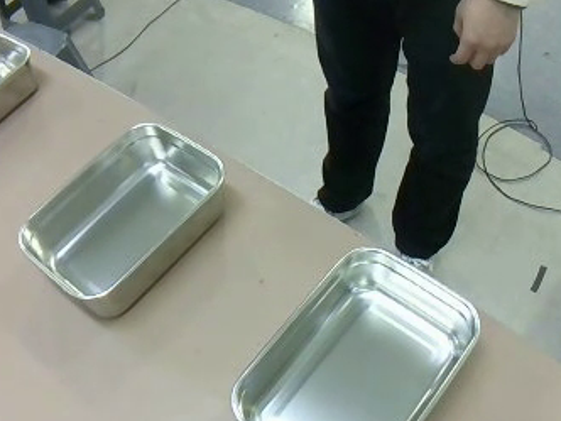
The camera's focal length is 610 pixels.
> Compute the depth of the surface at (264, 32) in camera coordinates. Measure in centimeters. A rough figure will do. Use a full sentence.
From where the picture was taken, the surface at (264, 32) is about 223 cm away.
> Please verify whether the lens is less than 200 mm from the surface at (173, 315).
No.
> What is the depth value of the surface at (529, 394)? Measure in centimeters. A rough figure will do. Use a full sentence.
Measured from the camera, the surface at (529, 394) is 47 cm away.
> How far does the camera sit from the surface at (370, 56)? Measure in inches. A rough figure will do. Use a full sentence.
Relative to the camera, the surface at (370, 56) sits at a depth of 45 in.
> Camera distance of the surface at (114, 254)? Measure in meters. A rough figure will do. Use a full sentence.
From the lens, the surface at (114, 254) is about 0.58 m away.
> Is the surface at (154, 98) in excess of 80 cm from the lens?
Yes.
